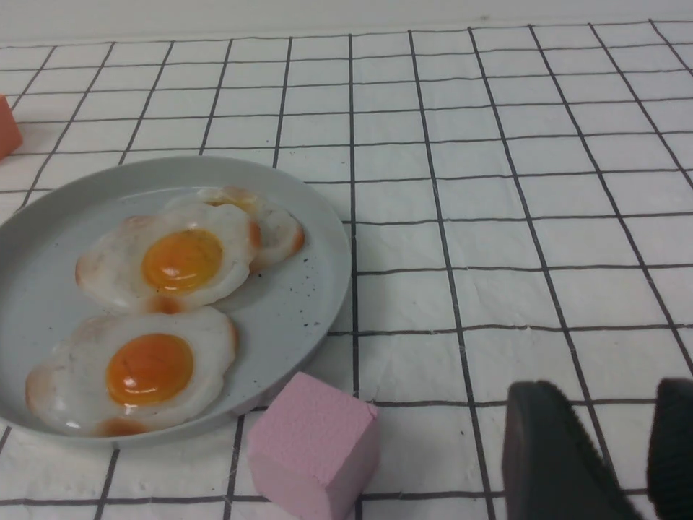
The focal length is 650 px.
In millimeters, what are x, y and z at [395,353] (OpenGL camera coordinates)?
(22, -42, -290)

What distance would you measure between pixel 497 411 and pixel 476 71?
0.29 m

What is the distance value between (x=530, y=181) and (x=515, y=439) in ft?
1.00

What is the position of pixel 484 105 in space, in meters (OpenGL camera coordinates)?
(0.093, 0.103, -0.442)

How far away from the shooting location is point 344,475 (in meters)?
0.22

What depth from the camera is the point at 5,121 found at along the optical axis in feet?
1.38

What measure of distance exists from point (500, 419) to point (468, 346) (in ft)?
0.13

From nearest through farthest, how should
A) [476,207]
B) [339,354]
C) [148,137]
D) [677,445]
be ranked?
[677,445], [339,354], [476,207], [148,137]

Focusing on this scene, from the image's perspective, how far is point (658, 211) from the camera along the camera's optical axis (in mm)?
353

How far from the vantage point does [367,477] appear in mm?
241

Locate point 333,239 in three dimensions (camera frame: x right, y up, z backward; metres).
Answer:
(-0.006, 0.011, -0.334)

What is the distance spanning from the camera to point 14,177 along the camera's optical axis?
40.9cm

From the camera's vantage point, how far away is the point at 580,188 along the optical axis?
370mm

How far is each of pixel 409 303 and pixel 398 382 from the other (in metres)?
0.05

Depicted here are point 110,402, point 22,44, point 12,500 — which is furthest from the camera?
point 22,44

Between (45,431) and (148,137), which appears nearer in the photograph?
(45,431)

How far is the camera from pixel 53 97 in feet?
1.59

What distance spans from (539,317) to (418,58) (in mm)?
268

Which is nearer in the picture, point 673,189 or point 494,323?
point 494,323

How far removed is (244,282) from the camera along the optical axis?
32.7 cm

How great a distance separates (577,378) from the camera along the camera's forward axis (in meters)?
0.28

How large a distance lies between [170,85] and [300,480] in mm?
360
